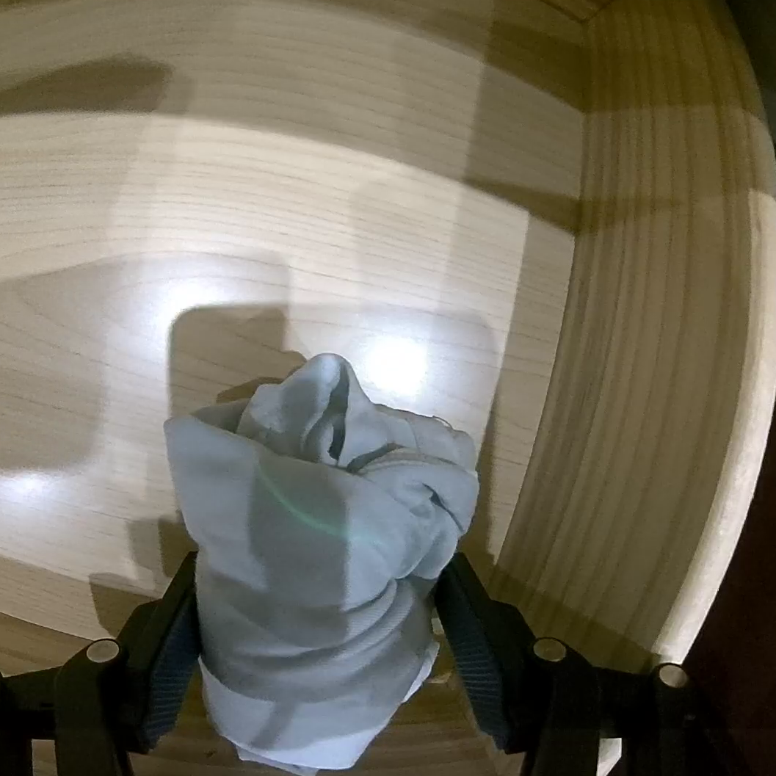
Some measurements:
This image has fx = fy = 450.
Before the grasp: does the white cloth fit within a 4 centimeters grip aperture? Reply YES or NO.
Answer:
NO
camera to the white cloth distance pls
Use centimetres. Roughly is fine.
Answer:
8 centimeters
